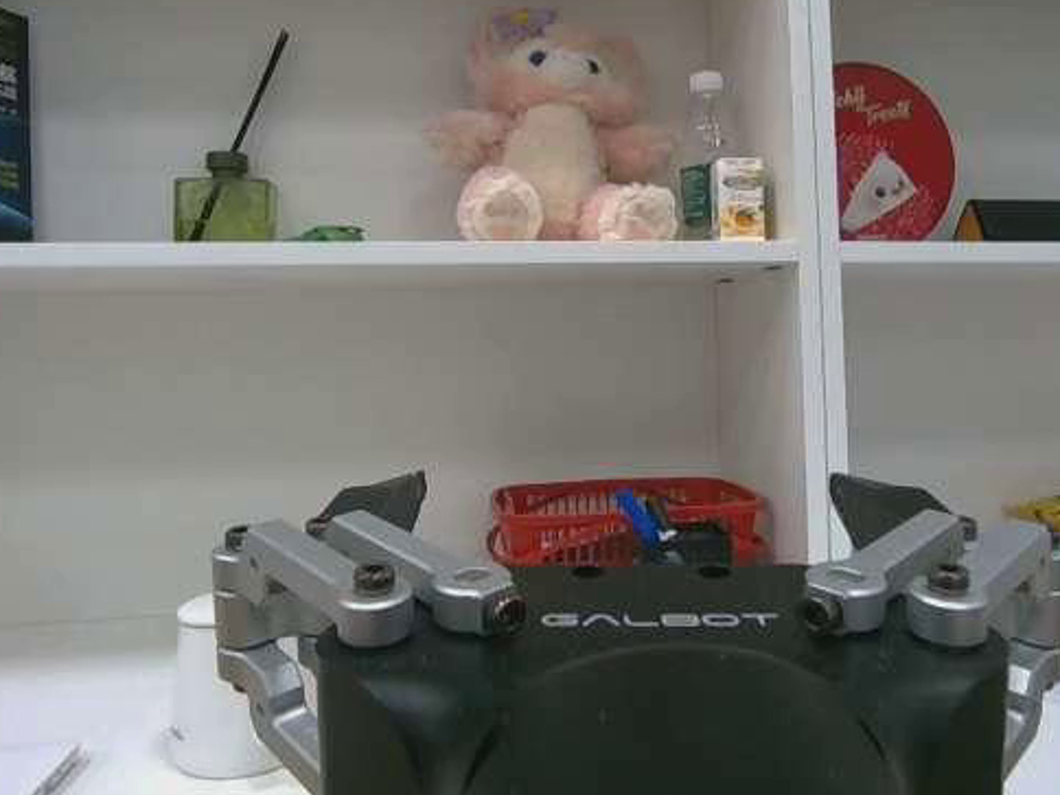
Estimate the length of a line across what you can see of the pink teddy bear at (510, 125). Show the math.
Actual span ≈ 20.6 cm
Edge pixels: (436, 125), (647, 125)
Span in the image = 647 − 436 = 211 px
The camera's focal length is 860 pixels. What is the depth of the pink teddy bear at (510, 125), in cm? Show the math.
Depth = focal length × actual span / span in the image = 860 × 20.6 / 211 = 84.0 cm
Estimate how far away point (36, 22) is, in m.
0.839
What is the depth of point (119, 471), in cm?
82.9
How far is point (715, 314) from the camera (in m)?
0.931
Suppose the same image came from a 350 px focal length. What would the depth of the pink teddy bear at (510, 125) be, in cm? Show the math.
Depth = focal length × actual span / span in the image = 350 × 20.6 / 211 = 34.2 cm
